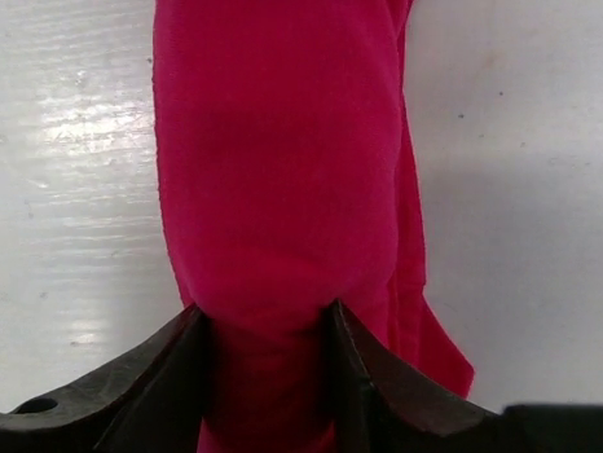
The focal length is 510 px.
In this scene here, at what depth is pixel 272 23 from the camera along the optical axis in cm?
12.7

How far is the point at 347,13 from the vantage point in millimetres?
132

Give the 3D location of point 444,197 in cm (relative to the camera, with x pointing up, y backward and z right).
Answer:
(0.9, -16.3, 4.5)

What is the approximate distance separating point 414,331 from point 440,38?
0.091 metres

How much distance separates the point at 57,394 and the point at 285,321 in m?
0.061

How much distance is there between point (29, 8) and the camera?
16.1 centimetres

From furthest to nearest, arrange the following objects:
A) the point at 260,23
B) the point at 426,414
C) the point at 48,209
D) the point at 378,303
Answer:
the point at 48,209
the point at 378,303
the point at 260,23
the point at 426,414

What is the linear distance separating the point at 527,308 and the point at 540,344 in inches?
0.52

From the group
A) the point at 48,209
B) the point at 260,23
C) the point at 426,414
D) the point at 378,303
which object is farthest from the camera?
the point at 48,209

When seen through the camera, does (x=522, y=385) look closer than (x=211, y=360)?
No

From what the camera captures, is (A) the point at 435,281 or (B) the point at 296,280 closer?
(B) the point at 296,280

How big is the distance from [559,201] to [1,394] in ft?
0.663

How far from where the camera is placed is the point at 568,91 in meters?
0.159

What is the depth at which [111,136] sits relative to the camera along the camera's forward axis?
0.540ft

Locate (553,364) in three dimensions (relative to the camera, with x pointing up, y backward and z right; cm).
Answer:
(-4.6, -16.8, 8.4)

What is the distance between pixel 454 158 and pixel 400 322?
5.4 cm

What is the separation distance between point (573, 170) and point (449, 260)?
0.154 ft

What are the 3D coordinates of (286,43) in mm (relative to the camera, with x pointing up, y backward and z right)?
(45, -128, -4)

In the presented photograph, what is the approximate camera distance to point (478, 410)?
0.074 metres

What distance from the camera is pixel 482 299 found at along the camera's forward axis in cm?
16.7

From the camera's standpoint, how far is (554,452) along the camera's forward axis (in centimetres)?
3.1

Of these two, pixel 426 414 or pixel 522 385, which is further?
pixel 522 385

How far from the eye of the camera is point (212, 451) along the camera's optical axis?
5.55 inches
